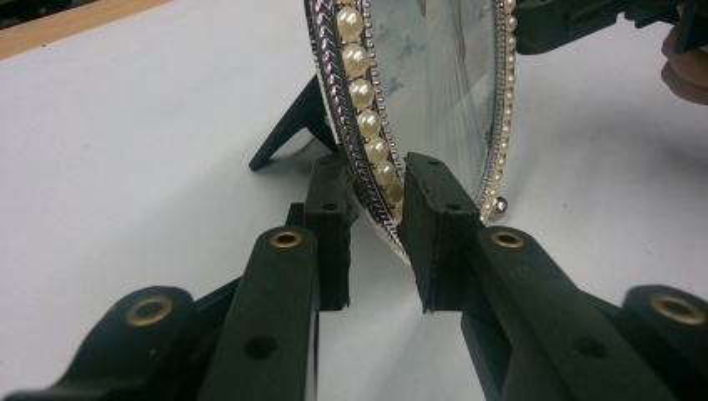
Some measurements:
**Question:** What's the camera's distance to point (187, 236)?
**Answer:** Its depth is about 6.8 inches.

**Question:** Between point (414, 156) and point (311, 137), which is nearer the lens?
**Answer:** Point (414, 156) is the nearer one.

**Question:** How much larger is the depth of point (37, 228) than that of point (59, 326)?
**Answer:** Something like 1.1 inches.

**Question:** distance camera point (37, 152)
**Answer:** About 8.0 inches.

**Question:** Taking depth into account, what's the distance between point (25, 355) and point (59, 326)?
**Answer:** Straight line: 0.5 inches.

